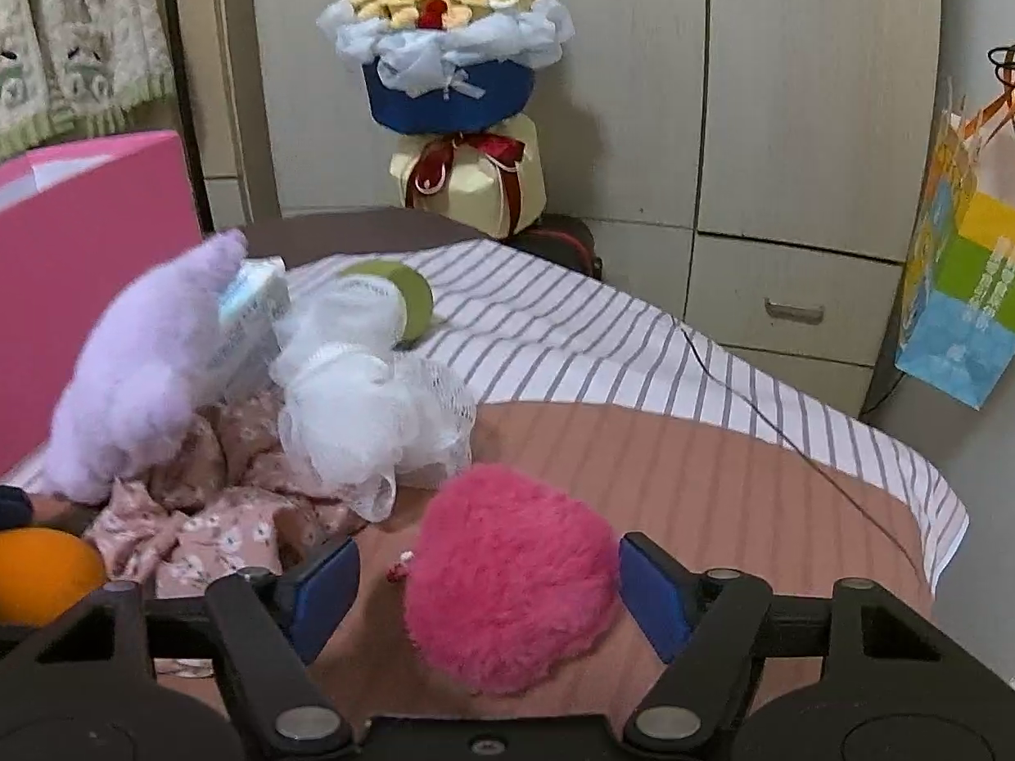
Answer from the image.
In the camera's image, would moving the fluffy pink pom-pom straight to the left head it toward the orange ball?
yes
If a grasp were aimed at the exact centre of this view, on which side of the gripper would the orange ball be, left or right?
left
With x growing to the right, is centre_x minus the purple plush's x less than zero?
no
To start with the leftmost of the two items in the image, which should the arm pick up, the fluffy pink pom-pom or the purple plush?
the purple plush
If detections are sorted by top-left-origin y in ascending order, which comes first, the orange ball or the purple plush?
the purple plush
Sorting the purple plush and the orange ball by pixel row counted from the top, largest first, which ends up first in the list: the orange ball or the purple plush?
the orange ball
